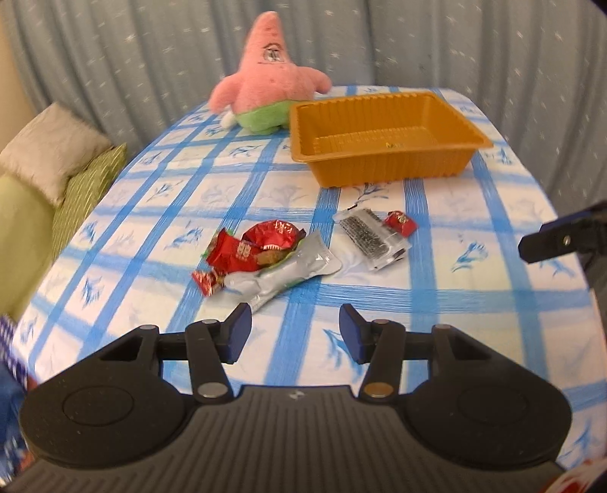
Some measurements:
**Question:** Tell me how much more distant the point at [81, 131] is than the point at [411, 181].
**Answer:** Around 56.1 centimeters deeper.

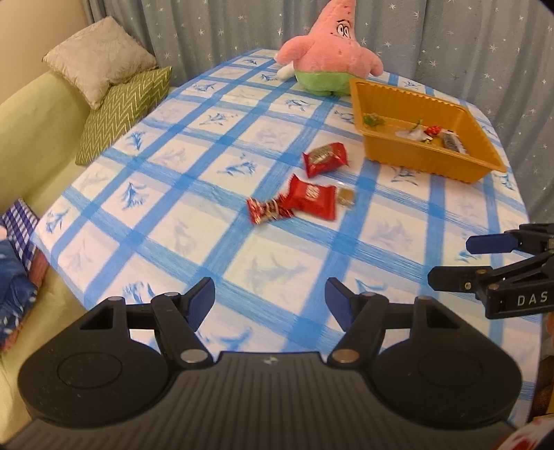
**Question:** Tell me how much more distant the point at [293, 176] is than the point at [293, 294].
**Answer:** Around 6.0 centimeters deeper.

